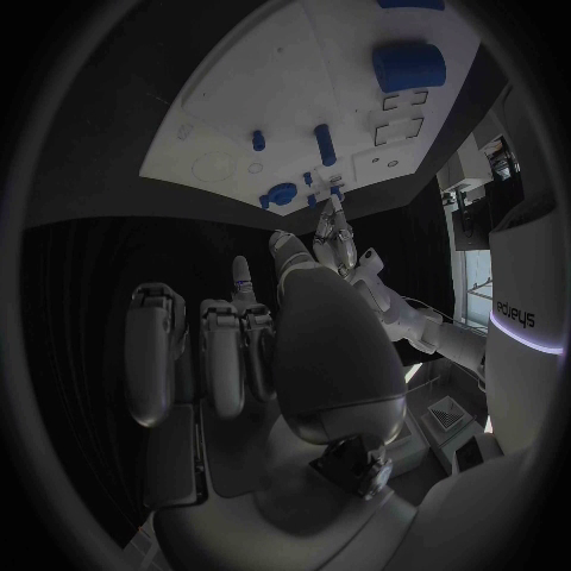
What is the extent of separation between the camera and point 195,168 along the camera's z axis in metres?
0.17

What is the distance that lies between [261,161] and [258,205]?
151 millimetres

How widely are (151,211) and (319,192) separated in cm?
35.9

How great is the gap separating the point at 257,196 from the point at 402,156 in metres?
0.30

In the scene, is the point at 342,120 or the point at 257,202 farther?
the point at 257,202

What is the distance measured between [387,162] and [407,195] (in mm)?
340

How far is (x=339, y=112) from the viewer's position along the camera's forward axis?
0.12 metres

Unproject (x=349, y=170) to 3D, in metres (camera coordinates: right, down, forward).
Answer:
(0.129, -0.176, 0.262)

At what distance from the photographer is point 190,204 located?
0.26 metres

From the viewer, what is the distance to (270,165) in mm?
222

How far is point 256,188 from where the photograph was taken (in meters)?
0.28

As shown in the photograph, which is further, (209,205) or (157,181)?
(209,205)

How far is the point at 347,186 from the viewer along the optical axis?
332mm

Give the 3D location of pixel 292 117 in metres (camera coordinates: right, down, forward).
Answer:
(0.010, -0.134, 0.126)

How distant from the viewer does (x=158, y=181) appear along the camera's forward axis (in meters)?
0.17

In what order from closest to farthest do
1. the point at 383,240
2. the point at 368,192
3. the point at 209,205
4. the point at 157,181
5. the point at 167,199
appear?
the point at 157,181 → the point at 167,199 → the point at 209,205 → the point at 368,192 → the point at 383,240

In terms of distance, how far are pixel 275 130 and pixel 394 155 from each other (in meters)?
0.22

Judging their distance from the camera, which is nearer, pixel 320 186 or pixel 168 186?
pixel 168 186

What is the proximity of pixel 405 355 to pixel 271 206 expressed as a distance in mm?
1430

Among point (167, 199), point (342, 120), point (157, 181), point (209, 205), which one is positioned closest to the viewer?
point (342, 120)

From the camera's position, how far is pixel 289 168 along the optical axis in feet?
0.79

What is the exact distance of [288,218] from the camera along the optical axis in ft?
1.70

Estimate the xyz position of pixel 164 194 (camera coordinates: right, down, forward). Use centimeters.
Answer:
(-19.2, -11.8, 20.3)
